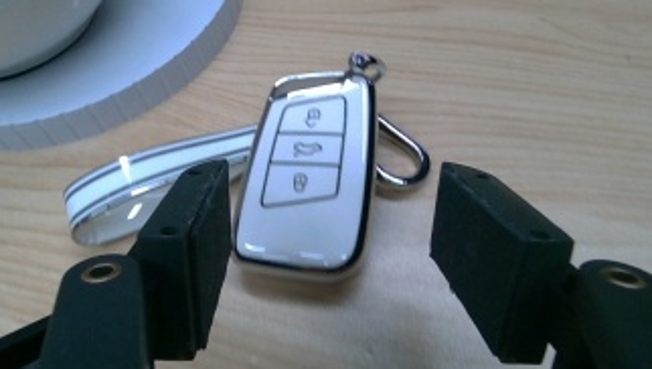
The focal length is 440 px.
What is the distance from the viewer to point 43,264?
144mm

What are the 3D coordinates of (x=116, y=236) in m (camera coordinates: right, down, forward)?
(-0.071, 0.018, 0.145)

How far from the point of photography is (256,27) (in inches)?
8.07

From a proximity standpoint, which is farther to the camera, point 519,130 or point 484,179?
point 519,130

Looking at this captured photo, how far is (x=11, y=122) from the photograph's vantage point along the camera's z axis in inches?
6.31

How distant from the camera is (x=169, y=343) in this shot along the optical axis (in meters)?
0.072

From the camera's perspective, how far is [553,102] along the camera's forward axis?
170 millimetres

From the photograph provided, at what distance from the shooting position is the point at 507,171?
0.508ft

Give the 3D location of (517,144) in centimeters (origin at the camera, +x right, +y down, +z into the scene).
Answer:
(6.8, -1.4, 16.1)

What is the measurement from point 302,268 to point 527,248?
0.222 ft

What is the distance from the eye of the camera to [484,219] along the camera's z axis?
0.081m

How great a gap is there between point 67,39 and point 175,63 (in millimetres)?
47

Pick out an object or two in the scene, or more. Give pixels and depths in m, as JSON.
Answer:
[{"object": "key fob", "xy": [304, 185], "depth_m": 0.130}]

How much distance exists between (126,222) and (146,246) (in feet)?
0.278

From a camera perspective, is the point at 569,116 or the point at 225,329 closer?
the point at 225,329

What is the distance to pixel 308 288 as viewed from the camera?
0.135 meters

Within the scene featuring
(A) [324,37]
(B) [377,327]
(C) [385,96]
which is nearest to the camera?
(B) [377,327]

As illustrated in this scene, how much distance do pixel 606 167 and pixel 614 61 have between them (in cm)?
5.4
